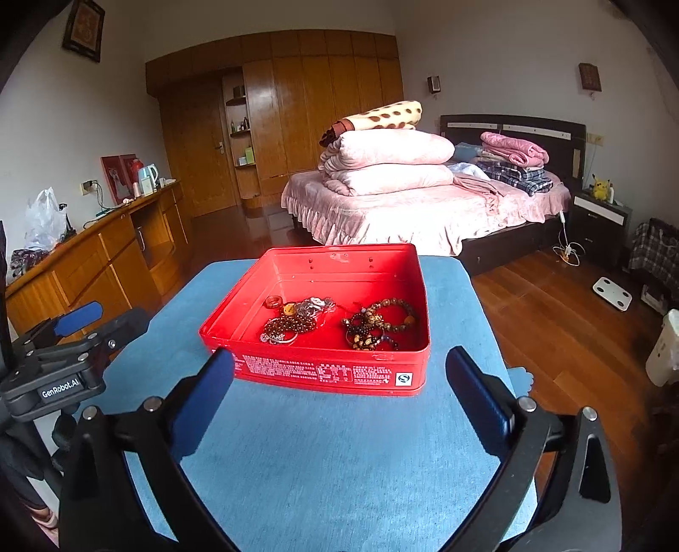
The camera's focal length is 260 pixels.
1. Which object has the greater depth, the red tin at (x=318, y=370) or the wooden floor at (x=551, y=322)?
the wooden floor
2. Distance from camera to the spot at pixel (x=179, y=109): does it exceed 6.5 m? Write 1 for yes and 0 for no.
0
